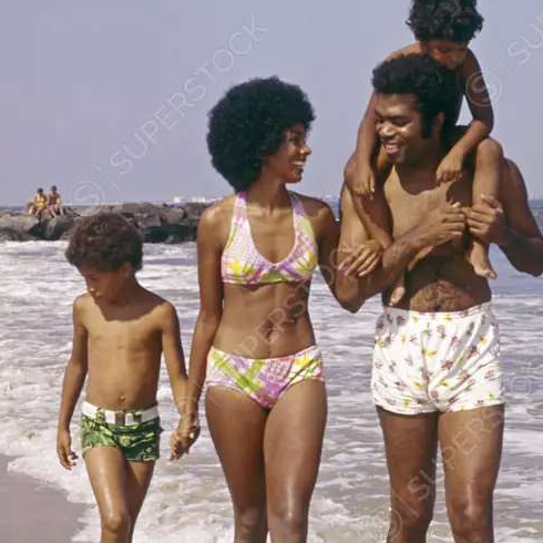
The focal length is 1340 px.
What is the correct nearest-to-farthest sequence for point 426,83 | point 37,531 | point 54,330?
point 426,83 → point 37,531 → point 54,330

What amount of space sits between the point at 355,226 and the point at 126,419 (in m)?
1.05

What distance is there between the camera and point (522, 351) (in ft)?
40.8

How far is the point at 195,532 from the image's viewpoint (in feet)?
19.5

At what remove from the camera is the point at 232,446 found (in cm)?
417

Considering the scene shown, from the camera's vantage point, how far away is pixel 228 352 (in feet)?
13.7

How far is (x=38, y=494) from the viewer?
265 inches

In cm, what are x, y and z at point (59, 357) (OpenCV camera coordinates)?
(-191, 77, 1208)

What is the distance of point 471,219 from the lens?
396 cm

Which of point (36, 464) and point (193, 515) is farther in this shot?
point (36, 464)

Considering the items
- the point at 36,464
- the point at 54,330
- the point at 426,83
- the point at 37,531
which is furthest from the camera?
the point at 54,330

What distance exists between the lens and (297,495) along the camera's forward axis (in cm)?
407

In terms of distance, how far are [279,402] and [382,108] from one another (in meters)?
0.95

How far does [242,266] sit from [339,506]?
8.41 feet

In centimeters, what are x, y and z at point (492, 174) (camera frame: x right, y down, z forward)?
(65, -28, 397)

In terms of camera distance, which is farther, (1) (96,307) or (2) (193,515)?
(2) (193,515)

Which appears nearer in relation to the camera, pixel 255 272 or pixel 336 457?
pixel 255 272

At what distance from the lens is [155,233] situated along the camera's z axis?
4898 centimetres

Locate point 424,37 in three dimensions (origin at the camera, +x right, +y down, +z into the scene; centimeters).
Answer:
(45, -69, 400)

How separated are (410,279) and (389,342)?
21 cm

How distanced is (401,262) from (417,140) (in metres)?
0.37

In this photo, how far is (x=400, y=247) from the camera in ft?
13.3

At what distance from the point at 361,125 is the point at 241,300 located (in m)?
0.65
